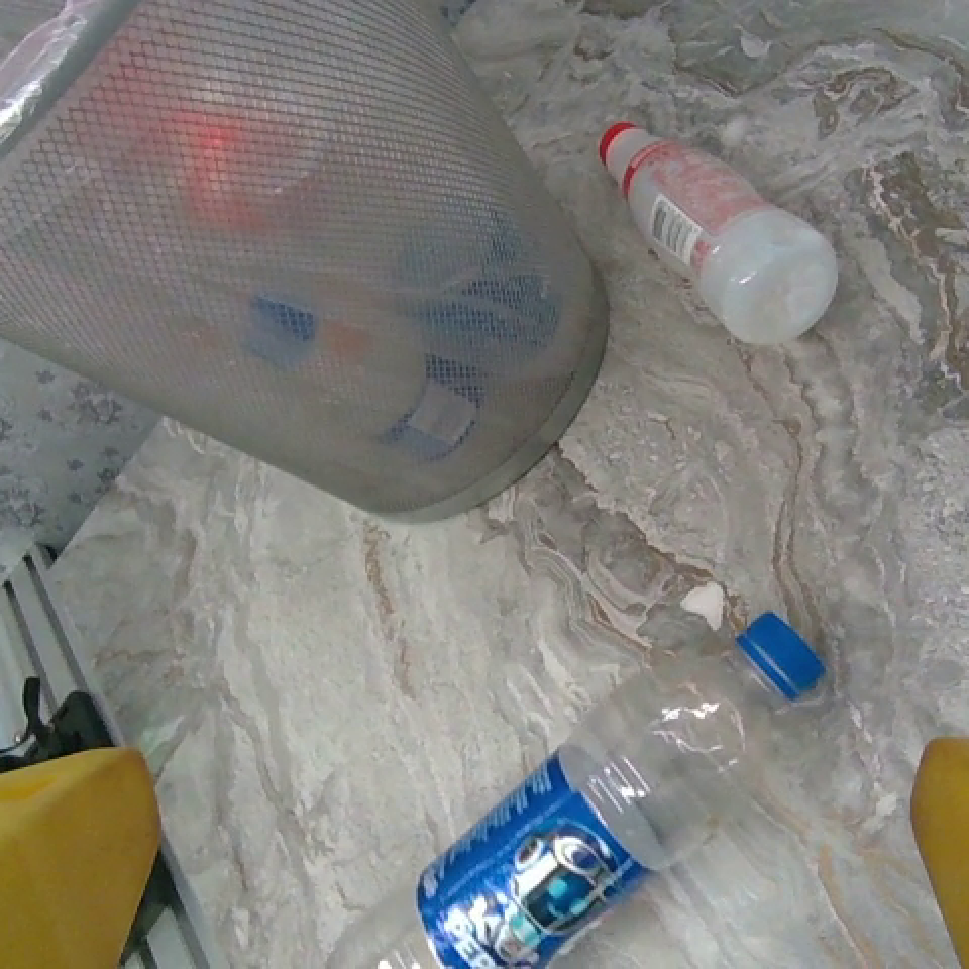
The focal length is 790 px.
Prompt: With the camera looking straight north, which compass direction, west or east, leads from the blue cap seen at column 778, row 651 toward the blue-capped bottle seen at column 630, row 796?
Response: West

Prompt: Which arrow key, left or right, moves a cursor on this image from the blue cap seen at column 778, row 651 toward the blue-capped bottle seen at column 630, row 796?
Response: Left

